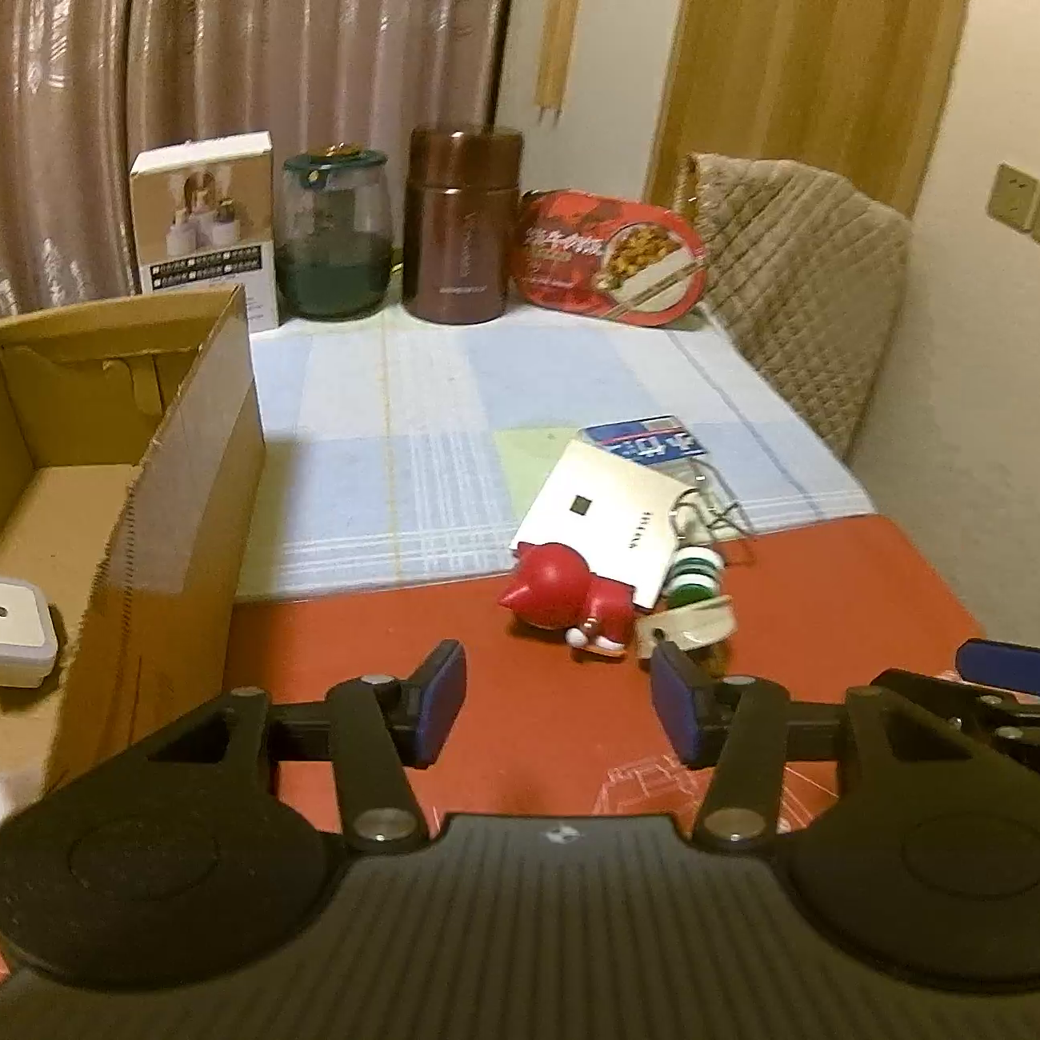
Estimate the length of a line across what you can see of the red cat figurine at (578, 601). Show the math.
Actual size ~ 6.8 cm
Opposite edges: (515, 567), (631, 630)
Apparent size = sqrt((631 - 515)**2 + (630 - 567)**2) = 132 px
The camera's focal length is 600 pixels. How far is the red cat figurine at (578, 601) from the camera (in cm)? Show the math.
Distance from the camera = focal length * actual size / apparent size = 600 * 6.8 / 132 = 30.9 cm
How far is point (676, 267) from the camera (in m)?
0.584
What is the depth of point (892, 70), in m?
0.598
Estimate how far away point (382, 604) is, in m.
0.314
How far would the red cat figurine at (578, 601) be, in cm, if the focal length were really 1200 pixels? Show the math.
Distance from the camera = focal length * actual size / apparent size = 1200 * 6.8 / 132 = 61.8 cm
